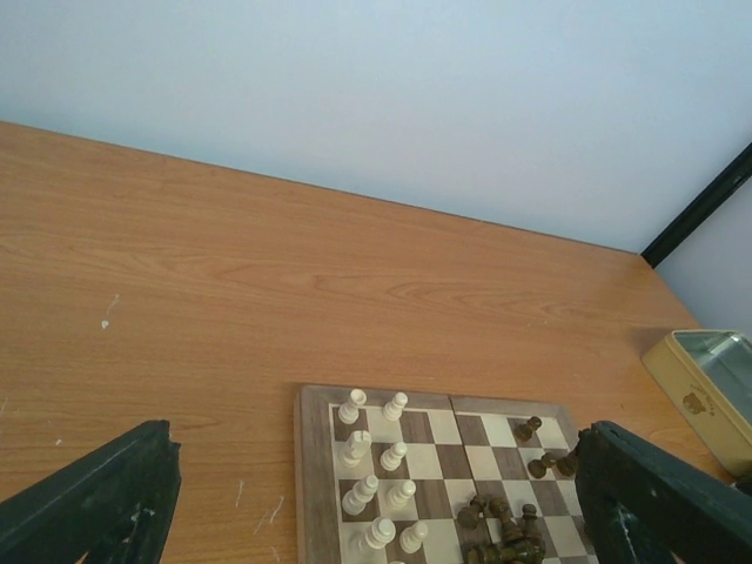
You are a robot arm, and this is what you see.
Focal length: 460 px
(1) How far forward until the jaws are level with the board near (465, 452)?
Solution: About 229 mm along the axis.
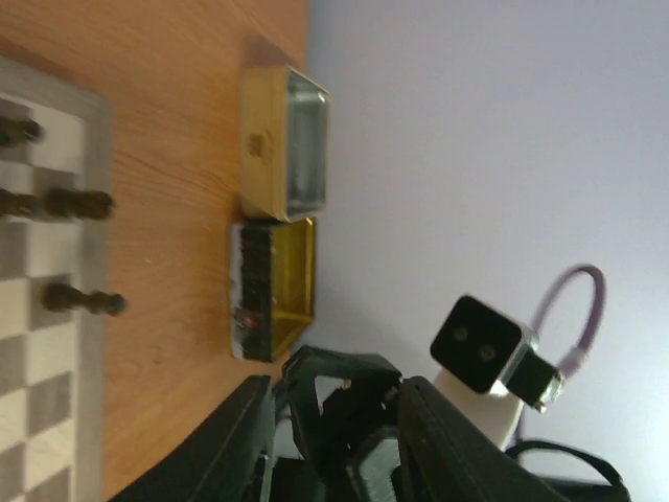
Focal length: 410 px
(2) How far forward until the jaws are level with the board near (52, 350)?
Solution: About 119 mm along the axis.
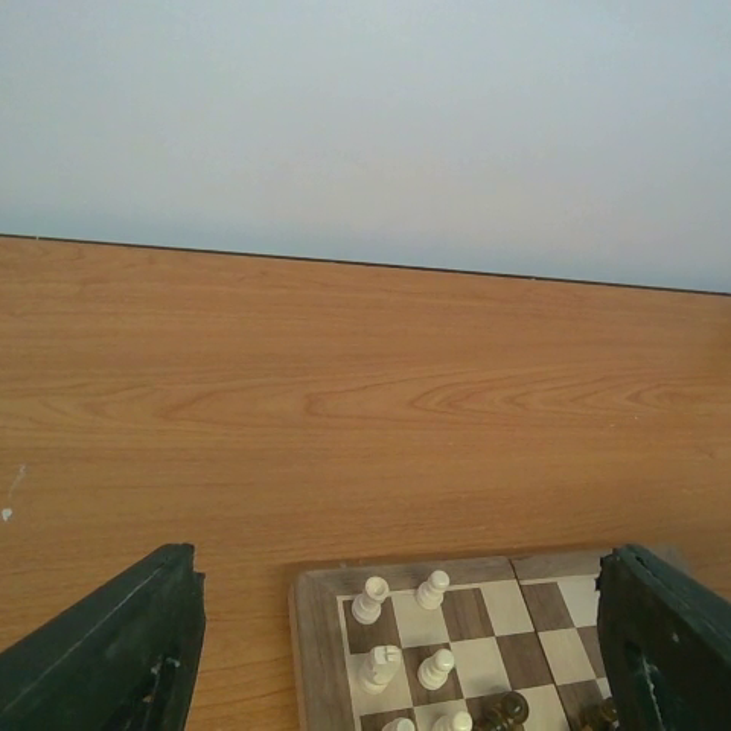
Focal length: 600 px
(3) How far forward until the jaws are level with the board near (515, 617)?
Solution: About 198 mm along the axis.
